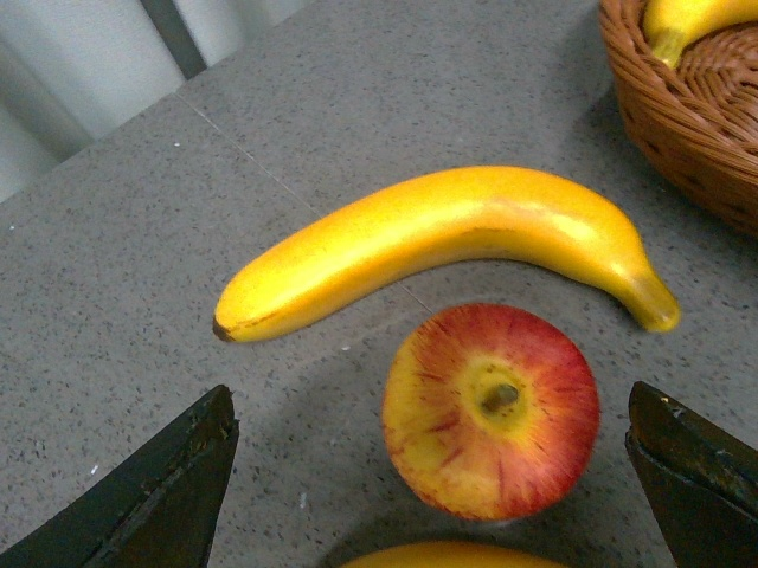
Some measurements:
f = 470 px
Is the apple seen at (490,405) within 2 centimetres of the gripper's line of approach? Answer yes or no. no
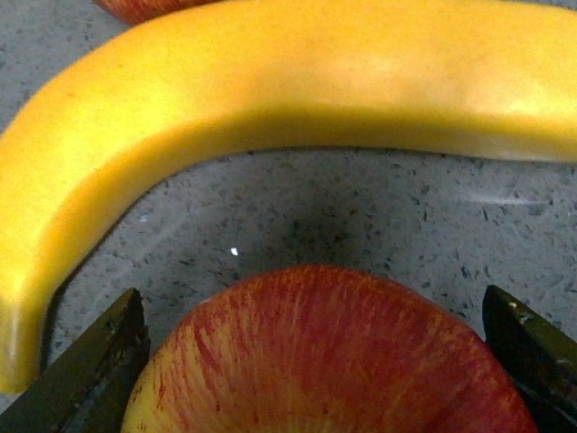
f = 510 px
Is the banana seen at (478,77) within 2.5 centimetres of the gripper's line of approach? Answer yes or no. no
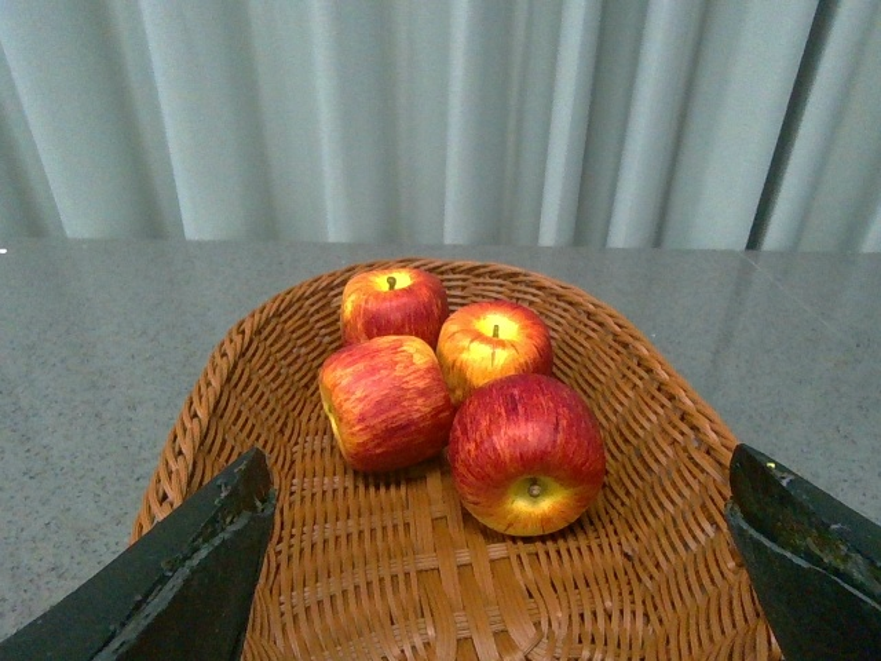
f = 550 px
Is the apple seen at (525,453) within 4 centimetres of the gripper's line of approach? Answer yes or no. no
